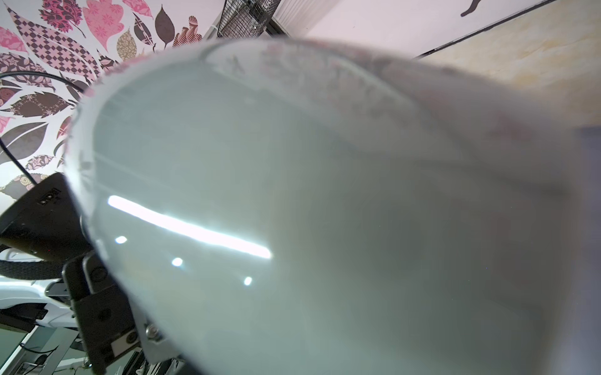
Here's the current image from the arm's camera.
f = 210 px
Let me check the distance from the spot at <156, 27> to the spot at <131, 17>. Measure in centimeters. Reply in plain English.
The 3D distance between the spot at <156, 27> and the spot at <131, 17> comes to 6 centimeters.
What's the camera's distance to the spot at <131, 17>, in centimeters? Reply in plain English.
The depth of the spot at <131, 17> is 61 centimeters.
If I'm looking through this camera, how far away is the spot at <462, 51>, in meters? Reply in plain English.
The spot at <462, 51> has a depth from the camera of 0.41 meters.
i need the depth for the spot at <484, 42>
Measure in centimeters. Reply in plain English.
Looking through the camera, the spot at <484, 42> is about 38 centimeters away.
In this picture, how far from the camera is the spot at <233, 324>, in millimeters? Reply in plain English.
The range from the camera to the spot at <233, 324> is 73 millimeters.
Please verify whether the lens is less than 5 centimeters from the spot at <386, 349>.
Nope
